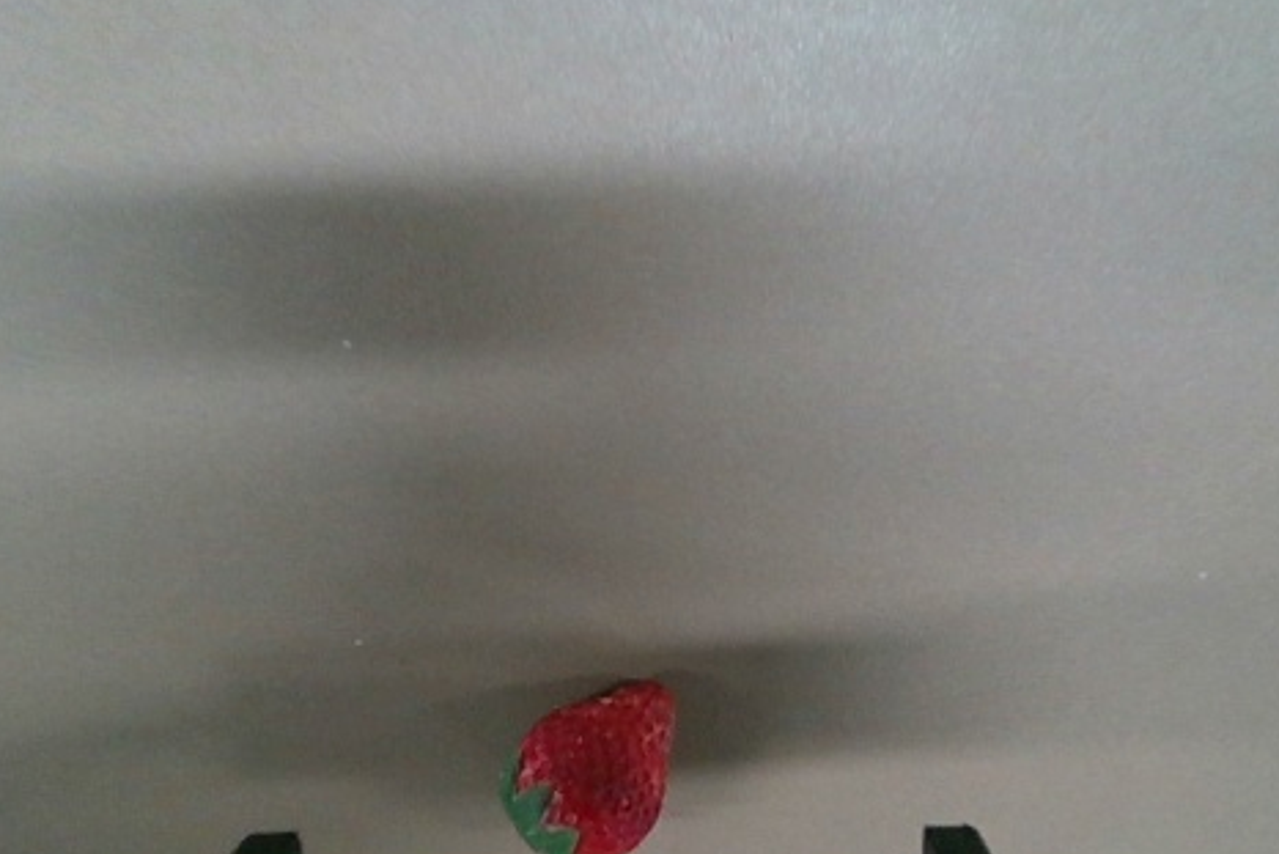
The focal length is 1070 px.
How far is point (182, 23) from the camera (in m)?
0.177
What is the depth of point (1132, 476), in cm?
20.9
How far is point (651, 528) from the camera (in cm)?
20.9
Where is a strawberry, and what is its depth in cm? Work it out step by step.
Pixel: (585, 781)
Edges: (531, 731), (659, 800)
Size in pixels = sqrt((659 - 531)**2 + (800 - 731)**2) = 145 px
Real size ~ 2.8 cm
Depth = focal length * real size / size in pixels = 1070 * 2.8 / 145 = 20.7 cm
